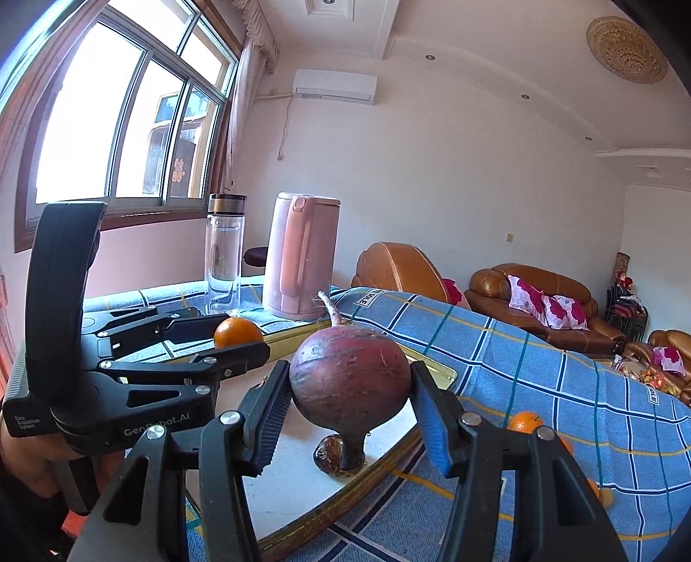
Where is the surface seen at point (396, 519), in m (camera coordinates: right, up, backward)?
(0.036, -0.166, -0.144)

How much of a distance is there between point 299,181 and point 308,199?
2215 mm

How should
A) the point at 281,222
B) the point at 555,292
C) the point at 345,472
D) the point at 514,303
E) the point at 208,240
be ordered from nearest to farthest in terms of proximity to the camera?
the point at 345,472
the point at 208,240
the point at 281,222
the point at 514,303
the point at 555,292

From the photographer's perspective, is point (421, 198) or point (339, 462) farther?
point (421, 198)

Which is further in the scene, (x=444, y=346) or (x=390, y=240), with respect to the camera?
(x=390, y=240)

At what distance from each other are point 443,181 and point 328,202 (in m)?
2.361

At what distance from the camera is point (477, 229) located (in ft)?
8.156

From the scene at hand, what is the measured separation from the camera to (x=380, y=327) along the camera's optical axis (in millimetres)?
459

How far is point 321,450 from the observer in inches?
7.29

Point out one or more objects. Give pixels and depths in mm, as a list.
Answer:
- round purple-red radish (350, 385): 92 mm

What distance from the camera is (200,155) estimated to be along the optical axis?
174.4cm

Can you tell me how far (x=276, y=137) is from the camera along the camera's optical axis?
2191mm

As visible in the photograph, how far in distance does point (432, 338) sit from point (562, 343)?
223.2 centimetres

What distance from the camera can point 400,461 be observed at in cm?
20.2

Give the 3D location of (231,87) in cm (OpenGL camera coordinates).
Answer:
(-103.9, 185.7, -162.5)

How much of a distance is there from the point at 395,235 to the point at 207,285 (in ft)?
7.568

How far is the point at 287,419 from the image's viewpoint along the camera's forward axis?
0.769 feet

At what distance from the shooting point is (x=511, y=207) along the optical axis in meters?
2.407
